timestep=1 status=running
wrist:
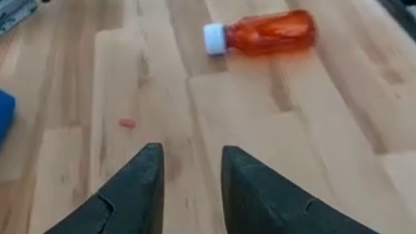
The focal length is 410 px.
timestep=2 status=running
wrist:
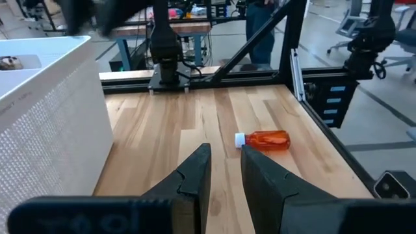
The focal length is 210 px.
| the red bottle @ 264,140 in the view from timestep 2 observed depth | 42.5 cm |
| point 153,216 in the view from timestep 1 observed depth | 8.3 cm |
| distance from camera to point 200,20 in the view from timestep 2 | 168.6 cm |
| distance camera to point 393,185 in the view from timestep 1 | 31.1 cm |
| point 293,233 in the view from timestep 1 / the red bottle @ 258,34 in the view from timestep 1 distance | 35.6 cm |
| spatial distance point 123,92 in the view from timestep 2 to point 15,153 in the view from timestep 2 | 50.6 cm |
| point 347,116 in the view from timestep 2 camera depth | 206.8 cm |
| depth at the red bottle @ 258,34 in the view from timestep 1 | 40.7 cm |
